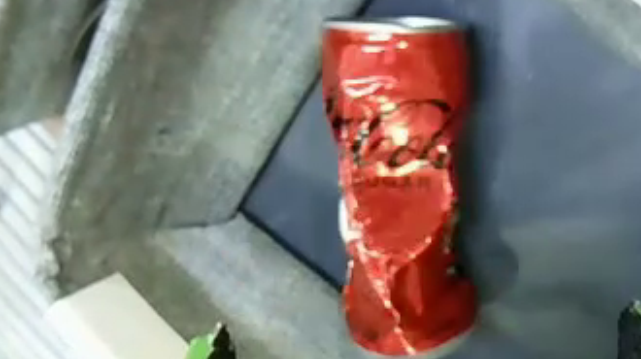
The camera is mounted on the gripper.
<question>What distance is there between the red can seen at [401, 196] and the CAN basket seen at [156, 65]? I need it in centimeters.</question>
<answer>About 10.2 cm, straight-line.</answer>
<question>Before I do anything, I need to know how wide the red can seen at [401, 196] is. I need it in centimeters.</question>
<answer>4.2 cm or so.</answer>
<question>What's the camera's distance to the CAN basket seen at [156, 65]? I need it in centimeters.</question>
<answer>It's 24.8 cm away.</answer>
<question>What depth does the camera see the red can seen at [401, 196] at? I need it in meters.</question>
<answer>Looks like 0.247 m.</answer>
